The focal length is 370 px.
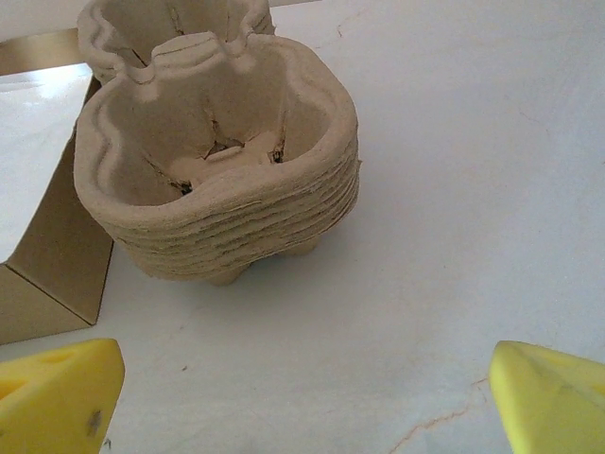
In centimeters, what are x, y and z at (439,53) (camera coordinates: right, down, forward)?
(11.0, -13.7, 29.2)

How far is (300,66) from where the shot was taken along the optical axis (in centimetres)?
15.7

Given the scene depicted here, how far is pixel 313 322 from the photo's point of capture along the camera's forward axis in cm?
16.8

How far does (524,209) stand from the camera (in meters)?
0.191

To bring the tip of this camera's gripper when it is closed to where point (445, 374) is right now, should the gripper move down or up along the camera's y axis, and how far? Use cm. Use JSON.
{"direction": "down", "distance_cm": 2.5}

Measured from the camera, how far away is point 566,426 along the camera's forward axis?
0.068 m

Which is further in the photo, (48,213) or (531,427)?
(48,213)

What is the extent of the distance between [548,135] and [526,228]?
0.077 m

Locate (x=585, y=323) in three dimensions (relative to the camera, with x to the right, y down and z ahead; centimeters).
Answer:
(11.8, 4.0, 15.3)

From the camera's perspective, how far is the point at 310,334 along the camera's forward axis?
164 millimetres

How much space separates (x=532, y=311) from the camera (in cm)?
15.8

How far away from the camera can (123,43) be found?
21.6 centimetres

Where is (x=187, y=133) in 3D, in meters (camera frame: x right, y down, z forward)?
(-0.056, -0.046, 0.183)

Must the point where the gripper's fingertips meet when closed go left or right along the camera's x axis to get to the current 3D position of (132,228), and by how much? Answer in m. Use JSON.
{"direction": "left", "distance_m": 0.054}

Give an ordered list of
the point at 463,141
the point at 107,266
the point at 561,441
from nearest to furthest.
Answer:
1. the point at 561,441
2. the point at 107,266
3. the point at 463,141

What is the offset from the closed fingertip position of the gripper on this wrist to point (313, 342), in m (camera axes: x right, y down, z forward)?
(0.004, 0.017, 0.068)

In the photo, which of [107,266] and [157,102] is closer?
[157,102]

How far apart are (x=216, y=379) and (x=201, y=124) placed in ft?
0.392

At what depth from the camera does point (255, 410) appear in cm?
14.8

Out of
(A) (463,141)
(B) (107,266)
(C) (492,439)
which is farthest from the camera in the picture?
(A) (463,141)

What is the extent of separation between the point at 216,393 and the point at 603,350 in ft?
0.512

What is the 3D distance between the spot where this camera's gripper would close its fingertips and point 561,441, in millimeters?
54

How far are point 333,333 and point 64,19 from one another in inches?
17.83

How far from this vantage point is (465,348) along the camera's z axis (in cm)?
15.2

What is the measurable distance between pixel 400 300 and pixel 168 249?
0.103m

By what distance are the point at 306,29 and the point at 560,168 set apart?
24.7cm

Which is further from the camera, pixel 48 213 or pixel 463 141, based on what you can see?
pixel 463 141
